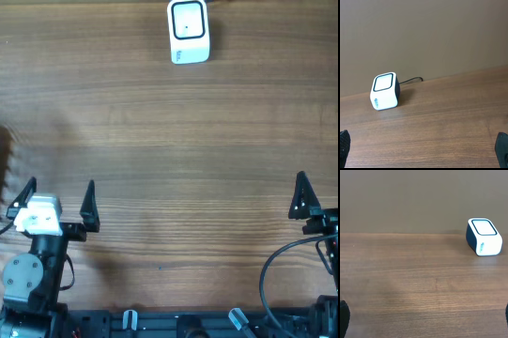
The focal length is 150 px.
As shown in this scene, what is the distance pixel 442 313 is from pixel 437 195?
1.373 feet

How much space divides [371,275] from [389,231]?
26.9 centimetres

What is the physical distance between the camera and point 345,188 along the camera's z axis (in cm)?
52.6

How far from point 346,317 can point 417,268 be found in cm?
33.2

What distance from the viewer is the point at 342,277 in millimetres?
378

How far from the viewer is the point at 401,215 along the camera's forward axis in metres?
0.587

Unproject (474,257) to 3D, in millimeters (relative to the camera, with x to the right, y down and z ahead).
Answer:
(164, 10, 488)

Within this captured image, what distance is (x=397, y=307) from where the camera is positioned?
1.007ft

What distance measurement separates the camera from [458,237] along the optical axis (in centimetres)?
61.1

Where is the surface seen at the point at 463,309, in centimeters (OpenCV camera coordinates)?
(8.1, 11.3, 30.7)

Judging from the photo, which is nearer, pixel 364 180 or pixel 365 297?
pixel 365 297

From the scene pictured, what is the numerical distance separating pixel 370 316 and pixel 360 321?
0.061ft

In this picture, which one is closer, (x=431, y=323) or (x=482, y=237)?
(x=431, y=323)

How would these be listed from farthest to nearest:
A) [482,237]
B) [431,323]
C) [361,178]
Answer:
1. [361,178]
2. [482,237]
3. [431,323]

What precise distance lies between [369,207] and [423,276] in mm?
344

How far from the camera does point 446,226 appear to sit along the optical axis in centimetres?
62.2

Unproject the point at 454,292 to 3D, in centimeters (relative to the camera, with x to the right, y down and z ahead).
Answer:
(7.1, 8.9, 34.7)

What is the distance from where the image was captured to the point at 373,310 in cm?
29.8

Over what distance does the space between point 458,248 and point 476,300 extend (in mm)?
239

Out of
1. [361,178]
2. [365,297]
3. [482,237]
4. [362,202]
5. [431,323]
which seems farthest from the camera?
[362,202]

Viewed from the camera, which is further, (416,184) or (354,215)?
(354,215)

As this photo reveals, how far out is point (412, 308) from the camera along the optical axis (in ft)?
1.003

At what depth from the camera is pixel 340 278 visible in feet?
1.235
